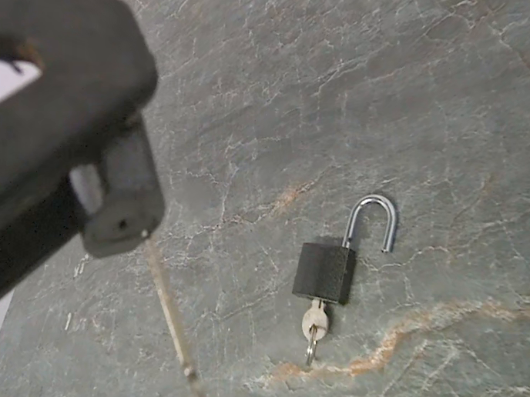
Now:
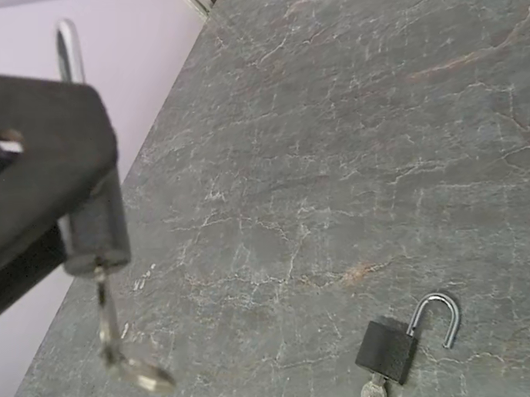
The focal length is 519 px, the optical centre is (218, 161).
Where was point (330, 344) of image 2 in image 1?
[268, 280]
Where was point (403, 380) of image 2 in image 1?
[344, 299]
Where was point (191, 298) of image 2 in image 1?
[129, 270]
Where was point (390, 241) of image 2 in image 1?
[319, 154]
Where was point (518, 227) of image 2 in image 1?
[447, 102]
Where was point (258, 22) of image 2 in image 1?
out of view
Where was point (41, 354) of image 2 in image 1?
out of view
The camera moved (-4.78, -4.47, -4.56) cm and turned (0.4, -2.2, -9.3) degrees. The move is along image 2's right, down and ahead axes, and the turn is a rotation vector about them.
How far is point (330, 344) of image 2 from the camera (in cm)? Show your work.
In image 1: (268, 280)
Lens distortion: small, but non-square pixels can throw off triangulation
Depth: about 36.7 cm
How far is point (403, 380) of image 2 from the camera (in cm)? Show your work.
In image 1: (344, 299)
Lens distortion: small, but non-square pixels can throw off triangulation
Depth: about 31.4 cm
